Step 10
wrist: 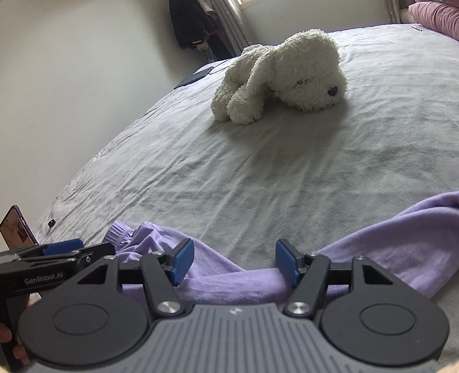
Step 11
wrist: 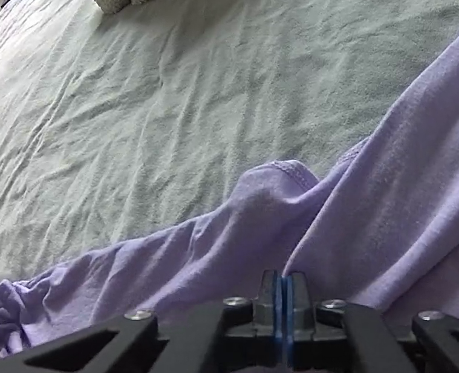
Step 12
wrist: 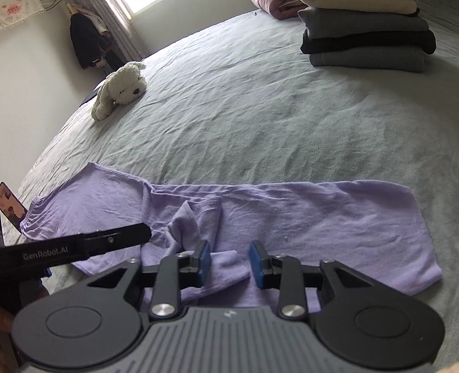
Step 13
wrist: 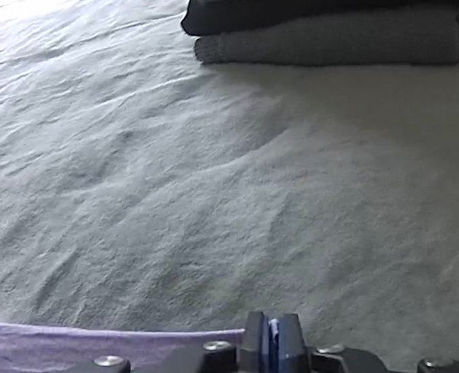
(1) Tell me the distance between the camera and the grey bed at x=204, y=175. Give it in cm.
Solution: 26.1 cm
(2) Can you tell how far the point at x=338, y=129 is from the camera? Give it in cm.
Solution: 27.3 cm
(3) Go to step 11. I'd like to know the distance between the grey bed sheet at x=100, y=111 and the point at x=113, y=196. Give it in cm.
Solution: 11.7 cm
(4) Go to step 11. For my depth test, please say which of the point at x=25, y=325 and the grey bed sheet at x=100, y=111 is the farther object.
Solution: the grey bed sheet at x=100, y=111
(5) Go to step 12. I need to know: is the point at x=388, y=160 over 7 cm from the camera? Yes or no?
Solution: yes
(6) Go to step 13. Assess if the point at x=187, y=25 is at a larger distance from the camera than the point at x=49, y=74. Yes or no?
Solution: no
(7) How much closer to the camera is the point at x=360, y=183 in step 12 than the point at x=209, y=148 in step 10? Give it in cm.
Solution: 20.0 cm
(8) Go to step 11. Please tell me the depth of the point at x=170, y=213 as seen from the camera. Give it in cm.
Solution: 25.4 cm
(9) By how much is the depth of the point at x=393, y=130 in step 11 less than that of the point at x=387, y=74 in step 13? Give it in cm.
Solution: 14.5 cm
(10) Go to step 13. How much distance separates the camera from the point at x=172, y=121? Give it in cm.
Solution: 31.8 cm
